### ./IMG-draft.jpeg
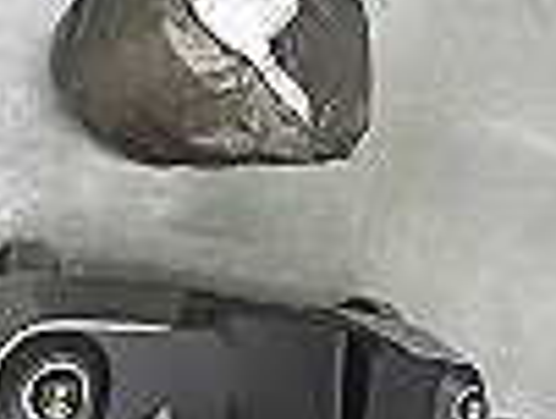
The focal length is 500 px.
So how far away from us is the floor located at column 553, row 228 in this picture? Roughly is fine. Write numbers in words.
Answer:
one hundred thirty-two centimetres
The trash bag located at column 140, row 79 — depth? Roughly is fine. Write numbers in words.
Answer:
forty-eight centimetres
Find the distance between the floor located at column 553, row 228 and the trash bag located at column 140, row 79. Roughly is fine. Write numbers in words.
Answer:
one hundred nineteen centimetres
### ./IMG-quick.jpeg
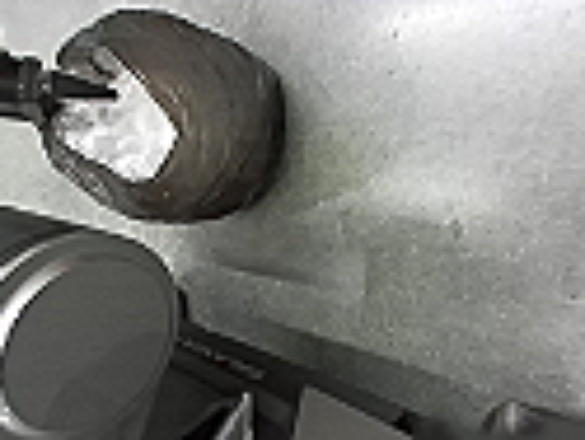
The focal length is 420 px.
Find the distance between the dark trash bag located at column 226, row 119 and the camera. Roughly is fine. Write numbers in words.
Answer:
forty-nine centimetres
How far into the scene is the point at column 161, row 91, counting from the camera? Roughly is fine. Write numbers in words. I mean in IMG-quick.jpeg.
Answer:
forty-six centimetres
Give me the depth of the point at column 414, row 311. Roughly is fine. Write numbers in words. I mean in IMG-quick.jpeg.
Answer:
forty-eight centimetres
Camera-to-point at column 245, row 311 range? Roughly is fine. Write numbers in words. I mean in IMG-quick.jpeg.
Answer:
sixty-five centimetres
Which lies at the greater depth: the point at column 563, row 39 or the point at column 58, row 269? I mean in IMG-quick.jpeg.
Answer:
the point at column 563, row 39
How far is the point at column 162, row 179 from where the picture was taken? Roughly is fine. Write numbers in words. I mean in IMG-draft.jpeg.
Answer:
seventy-three centimetres
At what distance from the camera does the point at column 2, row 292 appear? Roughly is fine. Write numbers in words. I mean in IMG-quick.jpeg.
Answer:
twenty-six centimetres
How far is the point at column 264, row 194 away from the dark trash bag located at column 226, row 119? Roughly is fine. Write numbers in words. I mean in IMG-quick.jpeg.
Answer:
fifteen centimetres
